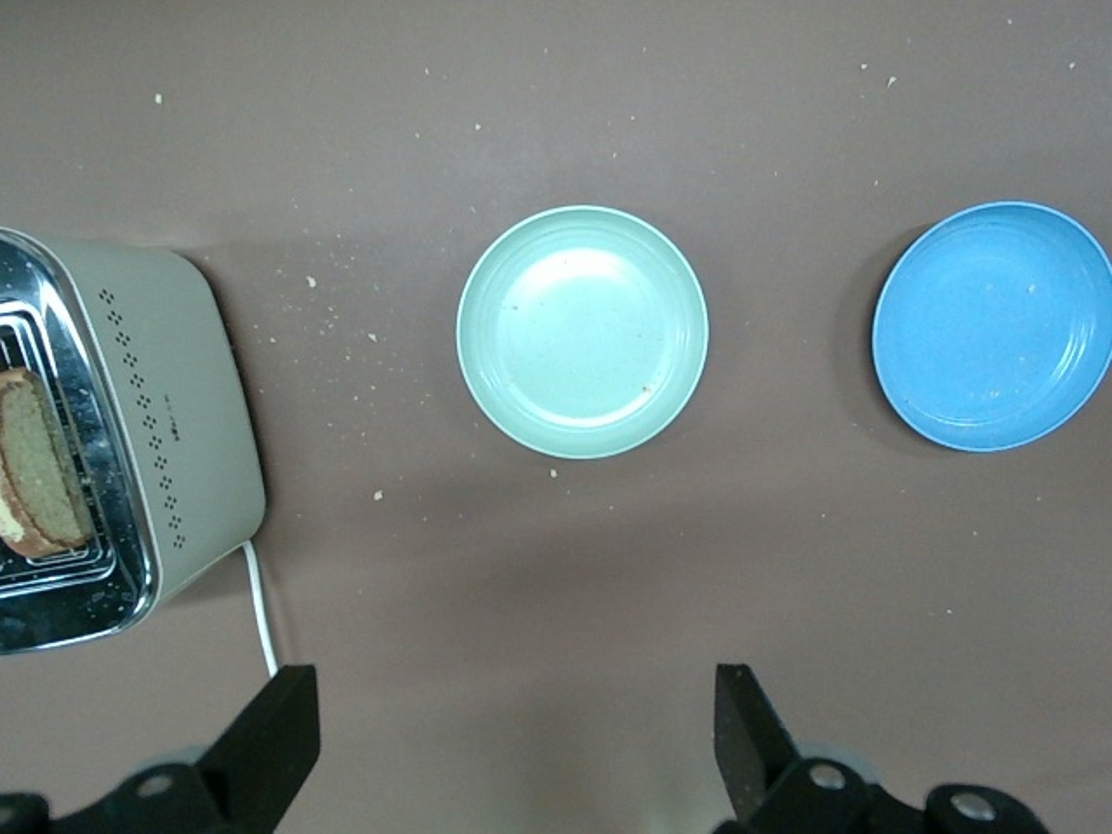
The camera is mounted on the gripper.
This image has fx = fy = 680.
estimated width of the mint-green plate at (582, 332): 20 cm.
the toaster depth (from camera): 42 cm.
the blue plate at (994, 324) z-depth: 55 cm.
